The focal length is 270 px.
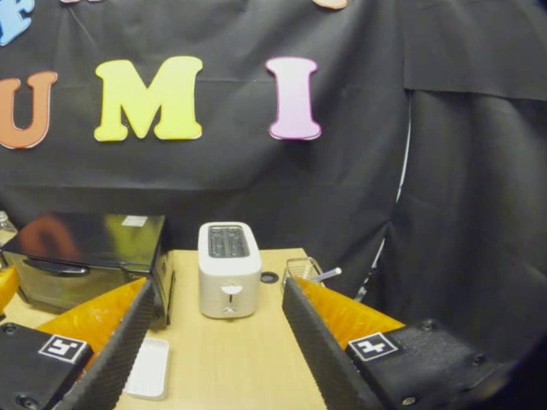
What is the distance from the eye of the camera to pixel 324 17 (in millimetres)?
659

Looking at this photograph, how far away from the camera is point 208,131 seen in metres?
0.71

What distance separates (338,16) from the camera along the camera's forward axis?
0.66 meters

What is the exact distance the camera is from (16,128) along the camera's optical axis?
506 millimetres

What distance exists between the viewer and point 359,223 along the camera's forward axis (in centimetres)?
95.1

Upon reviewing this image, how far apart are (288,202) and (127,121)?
1.916ft

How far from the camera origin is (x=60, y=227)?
425 mm

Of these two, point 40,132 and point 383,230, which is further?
point 383,230

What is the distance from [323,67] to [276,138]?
1.010 ft

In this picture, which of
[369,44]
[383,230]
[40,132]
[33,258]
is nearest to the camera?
[33,258]

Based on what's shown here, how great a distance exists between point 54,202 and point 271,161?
0.74m

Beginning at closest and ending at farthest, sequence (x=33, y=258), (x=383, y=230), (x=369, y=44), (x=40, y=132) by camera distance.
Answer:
(x=33, y=258), (x=40, y=132), (x=369, y=44), (x=383, y=230)

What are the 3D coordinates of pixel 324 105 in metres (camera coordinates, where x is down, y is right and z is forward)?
(-0.344, 0.175, 0.764)

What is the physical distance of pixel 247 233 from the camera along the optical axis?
58.3cm

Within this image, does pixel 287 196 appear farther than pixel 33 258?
Yes

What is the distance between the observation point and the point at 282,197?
0.84 m

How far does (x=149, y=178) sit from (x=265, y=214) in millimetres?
387

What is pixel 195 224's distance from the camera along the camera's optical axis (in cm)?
79.5

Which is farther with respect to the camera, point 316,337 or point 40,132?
point 40,132

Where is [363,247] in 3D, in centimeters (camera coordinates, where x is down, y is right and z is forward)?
(19.9, 37.2, 100.9)

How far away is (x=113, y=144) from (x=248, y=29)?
59.3cm

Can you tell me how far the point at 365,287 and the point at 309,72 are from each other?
1030 mm

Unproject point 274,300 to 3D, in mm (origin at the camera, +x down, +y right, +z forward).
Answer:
(254, 13, 582)
